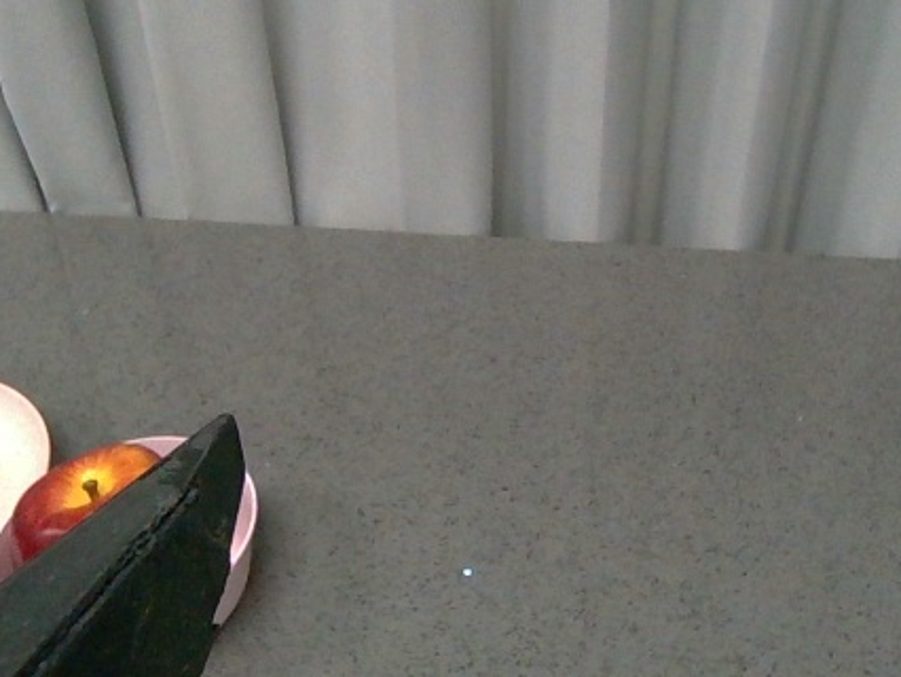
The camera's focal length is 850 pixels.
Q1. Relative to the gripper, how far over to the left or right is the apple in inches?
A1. 7.6 left

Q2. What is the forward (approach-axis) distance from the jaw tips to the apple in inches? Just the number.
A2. 7.4

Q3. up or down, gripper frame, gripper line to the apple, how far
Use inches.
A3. 8.0 down

